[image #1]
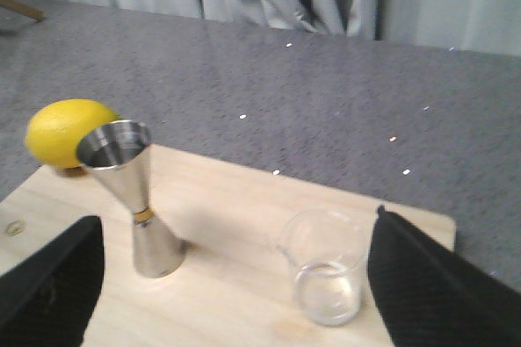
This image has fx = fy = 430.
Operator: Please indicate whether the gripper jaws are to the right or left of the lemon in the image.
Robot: Right
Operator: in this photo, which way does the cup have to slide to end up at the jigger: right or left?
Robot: Left
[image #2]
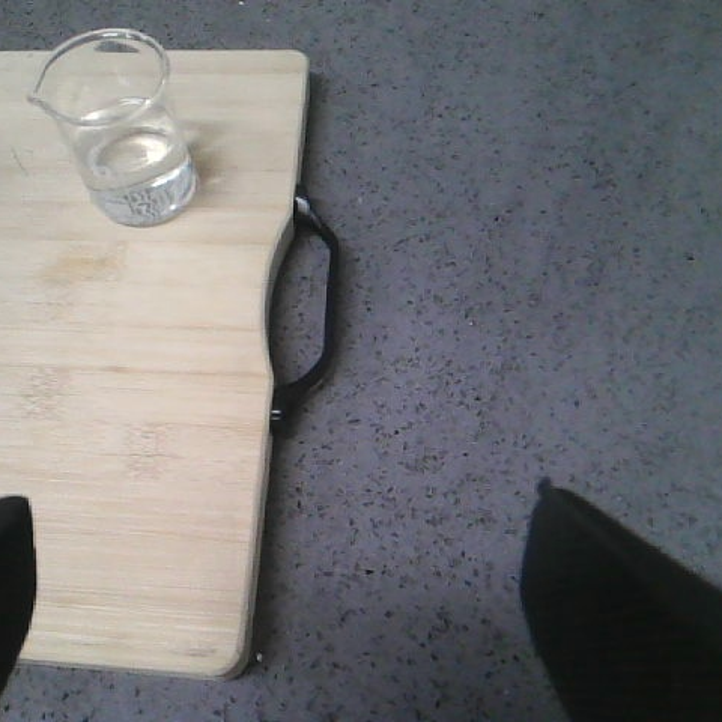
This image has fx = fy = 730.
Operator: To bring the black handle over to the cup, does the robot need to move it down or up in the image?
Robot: Up
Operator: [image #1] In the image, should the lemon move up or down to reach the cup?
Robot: Down
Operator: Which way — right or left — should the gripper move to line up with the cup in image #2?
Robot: Left
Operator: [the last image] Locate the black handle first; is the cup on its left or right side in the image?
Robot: Left
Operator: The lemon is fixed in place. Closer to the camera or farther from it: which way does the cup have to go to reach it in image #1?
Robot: Farther
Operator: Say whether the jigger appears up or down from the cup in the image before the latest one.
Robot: Up
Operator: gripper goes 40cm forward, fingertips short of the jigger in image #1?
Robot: No
